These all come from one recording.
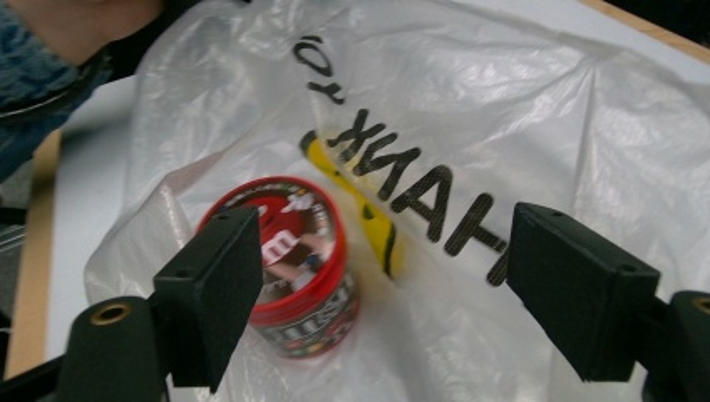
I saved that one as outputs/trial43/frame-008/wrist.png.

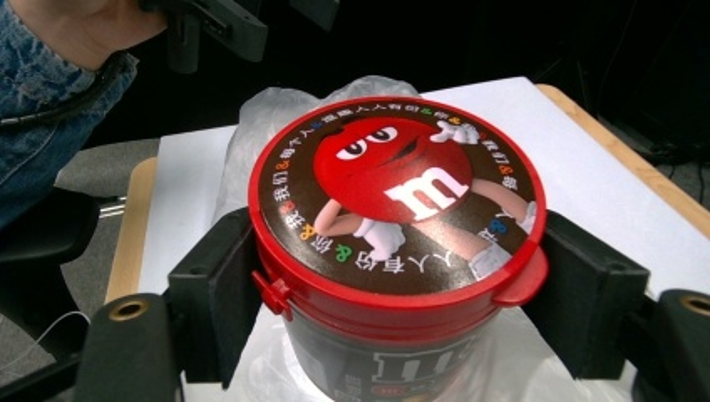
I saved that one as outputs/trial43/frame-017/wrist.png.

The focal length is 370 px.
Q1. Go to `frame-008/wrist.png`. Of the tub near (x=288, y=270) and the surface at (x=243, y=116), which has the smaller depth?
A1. Going with the tub near (x=288, y=270).

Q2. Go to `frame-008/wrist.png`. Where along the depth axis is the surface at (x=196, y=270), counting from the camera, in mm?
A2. It's 68 millimeters away.

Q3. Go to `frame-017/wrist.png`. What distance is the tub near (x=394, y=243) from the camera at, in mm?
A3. It's about 60 millimeters away.

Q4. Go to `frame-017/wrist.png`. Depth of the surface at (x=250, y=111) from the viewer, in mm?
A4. I'd estimate 290 millimeters.

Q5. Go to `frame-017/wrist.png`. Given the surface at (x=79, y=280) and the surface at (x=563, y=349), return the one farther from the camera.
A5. Farther: the surface at (x=79, y=280)

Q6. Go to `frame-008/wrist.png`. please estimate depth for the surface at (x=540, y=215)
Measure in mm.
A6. The depth is 90 millimeters.

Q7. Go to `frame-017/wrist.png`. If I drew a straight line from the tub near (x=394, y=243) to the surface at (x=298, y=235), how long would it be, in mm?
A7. About 16 millimeters, straight-line.

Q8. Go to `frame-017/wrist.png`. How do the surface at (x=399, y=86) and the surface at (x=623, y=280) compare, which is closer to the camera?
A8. Closer: the surface at (x=623, y=280)

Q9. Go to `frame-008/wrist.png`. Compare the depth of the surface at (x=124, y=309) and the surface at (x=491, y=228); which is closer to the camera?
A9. the surface at (x=124, y=309)

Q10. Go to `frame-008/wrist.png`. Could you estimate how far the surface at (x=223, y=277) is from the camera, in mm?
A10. About 75 millimeters from the camera.

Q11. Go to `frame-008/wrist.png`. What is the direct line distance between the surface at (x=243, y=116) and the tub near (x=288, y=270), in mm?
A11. Roughly 203 millimeters.

